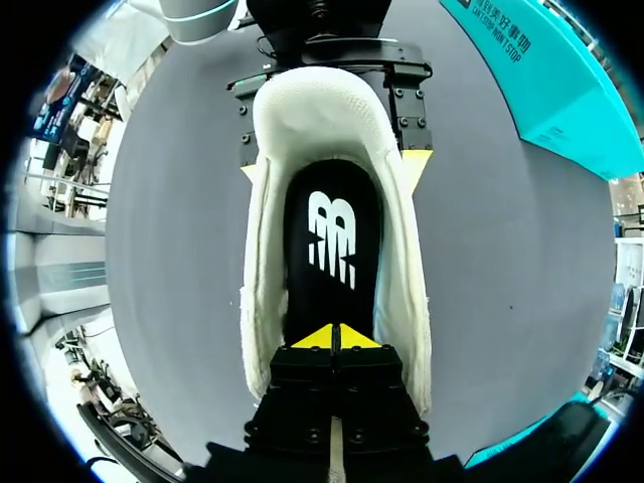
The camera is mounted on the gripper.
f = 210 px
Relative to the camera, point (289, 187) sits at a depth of 11.9 centimetres.
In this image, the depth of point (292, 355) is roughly 7.8 centimetres.
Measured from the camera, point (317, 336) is 9.7 centimetres away.
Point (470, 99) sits 15.0 centimetres from the camera.
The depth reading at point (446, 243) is 15.7 centimetres.
